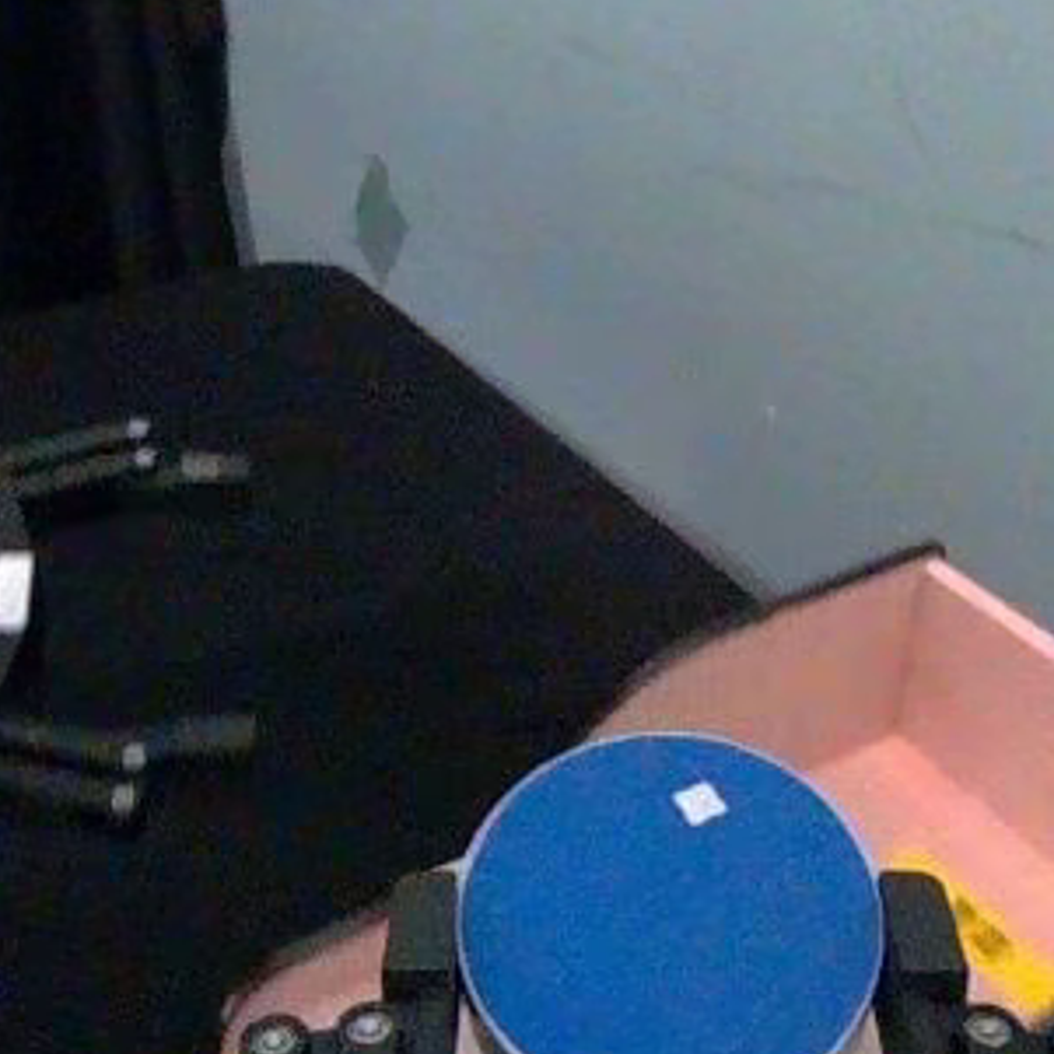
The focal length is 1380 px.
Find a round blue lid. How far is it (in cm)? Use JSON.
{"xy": [670, 936], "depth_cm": 14.9}
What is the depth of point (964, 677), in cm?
33.1
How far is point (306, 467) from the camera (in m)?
0.632
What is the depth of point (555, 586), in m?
0.559
